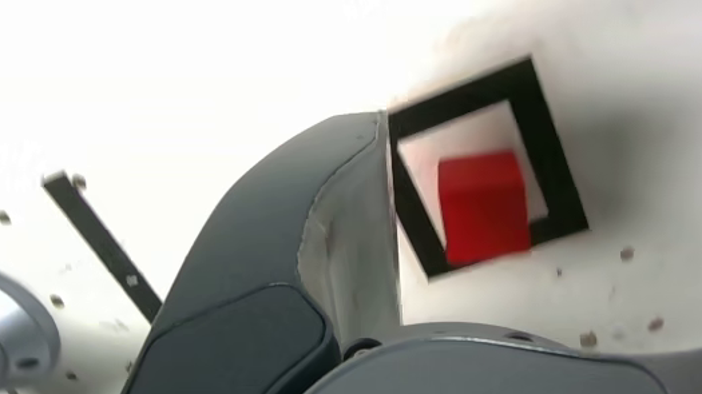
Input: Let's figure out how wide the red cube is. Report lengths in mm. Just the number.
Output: 39
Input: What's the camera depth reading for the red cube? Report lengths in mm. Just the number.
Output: 244
